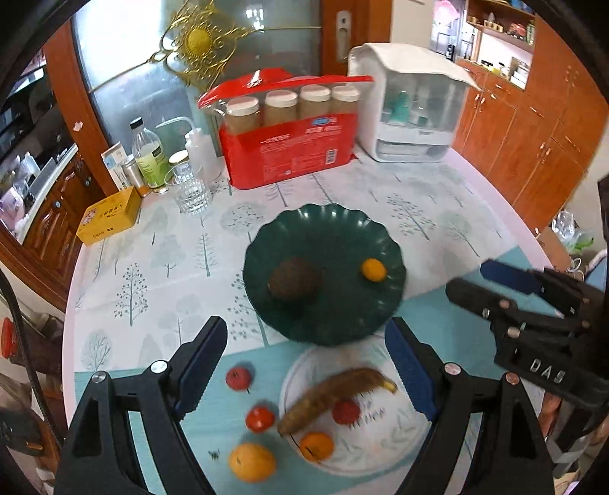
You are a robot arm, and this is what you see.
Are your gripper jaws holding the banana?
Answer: No, they aren't
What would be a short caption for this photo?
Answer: Robot grippers over a table with fruit
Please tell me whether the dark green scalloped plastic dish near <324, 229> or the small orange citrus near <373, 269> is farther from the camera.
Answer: The dark green scalloped plastic dish.
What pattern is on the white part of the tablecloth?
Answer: It is printed with pale trees in muted blue-green and grey tones.
